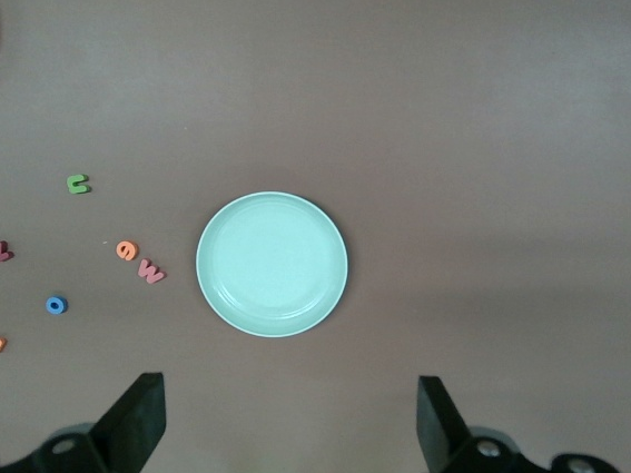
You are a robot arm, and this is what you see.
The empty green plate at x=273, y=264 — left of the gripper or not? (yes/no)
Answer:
Yes.
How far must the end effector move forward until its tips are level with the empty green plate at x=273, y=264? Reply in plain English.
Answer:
In the pointing direction, the distance still to close between the jaws and the empty green plate at x=273, y=264 is 0.419 metres.
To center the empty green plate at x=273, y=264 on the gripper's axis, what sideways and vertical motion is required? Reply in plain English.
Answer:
Aligning the claw with the empty green plate at x=273, y=264 in the gripper frame takes 0.053 metres left and 0.037 metres down.
